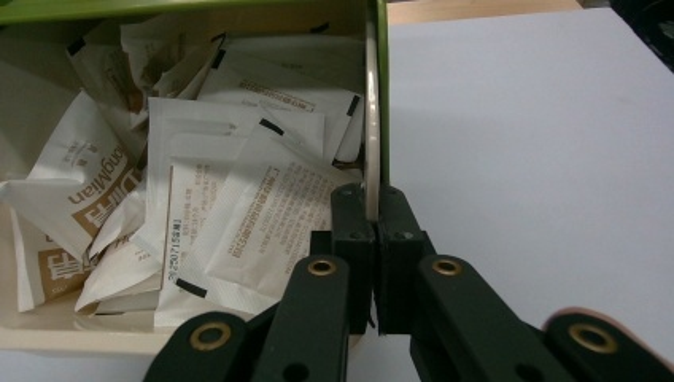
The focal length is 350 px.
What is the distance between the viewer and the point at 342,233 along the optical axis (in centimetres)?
7.9

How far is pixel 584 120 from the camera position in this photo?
22.9 cm

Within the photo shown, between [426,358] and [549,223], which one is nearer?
[426,358]

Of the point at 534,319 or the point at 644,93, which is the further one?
the point at 644,93

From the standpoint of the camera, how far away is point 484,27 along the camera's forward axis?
0.312 meters

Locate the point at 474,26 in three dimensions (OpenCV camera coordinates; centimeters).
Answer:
(12.7, -15.1, 31.5)

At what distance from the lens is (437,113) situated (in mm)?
248

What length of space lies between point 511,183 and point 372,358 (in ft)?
0.420

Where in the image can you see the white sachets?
(240,215)

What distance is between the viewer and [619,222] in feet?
0.596

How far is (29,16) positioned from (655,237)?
274 millimetres

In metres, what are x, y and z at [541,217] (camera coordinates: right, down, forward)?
(0.112, 0.015, 0.188)

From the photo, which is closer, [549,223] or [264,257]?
[264,257]

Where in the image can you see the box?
[369, 120]

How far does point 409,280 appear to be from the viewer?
0.249 ft

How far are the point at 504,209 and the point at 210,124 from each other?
0.160m

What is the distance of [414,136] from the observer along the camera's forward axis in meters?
0.237

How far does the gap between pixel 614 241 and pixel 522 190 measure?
0.050 metres

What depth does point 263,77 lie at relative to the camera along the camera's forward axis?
0.154m
